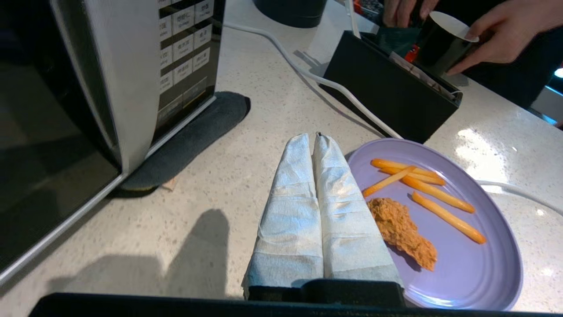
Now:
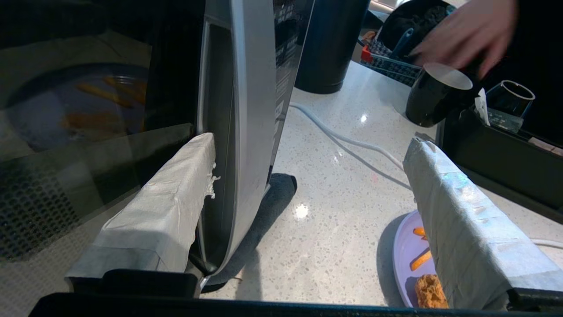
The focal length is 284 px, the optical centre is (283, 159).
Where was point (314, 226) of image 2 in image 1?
[263, 147]
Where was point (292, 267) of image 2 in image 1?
[231, 183]
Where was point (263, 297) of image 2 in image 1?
[192, 207]
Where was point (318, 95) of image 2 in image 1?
[292, 28]
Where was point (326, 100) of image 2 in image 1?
[300, 33]
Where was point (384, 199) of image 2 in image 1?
[345, 132]
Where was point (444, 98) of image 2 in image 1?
[424, 38]
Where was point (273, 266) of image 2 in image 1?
[210, 180]
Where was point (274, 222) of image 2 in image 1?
[219, 138]
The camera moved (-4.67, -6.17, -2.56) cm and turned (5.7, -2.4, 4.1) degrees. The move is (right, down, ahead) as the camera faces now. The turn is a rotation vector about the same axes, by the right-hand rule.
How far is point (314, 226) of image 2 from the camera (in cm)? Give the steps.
Same point in image 1: (263, 147)
Lens distortion: small
With the camera's turn undone = (263, 147) rotated by (-5.7, 2.4, -4.1) degrees = (275, 176)
Disparity in y = 176 - 226 = -50 px
Pixels from centre = 176 - 159 = 17 px
Depth = (focal length * move down - pixels from centre * move ahead) / disparity = (284 * (-6.17) - 17 * (-2.56)) / (-50) = (-1752.28 - (-43.52)) / (-50) = -1708.76 / (-50) = 34.2 cm
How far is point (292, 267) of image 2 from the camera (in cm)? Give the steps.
Same point in image 1: (231, 183)
Lens distortion: small
With the camera's turn undone = (231, 183) rotated by (-5.7, 2.4, -4.1) degrees = (245, 215)
Disparity in y = 215 - 267 = -52 px
Pixels from centre = 215 - 159 = 56 px
Depth = (focal length * move down - pixels from centre * move ahead) / disparity = (284 * (-6.17) - 56 * (-2.56)) / (-52) = (-1752.28 - (-143.36)) / (-52) = -1608.92 / (-52) = 30.9 cm
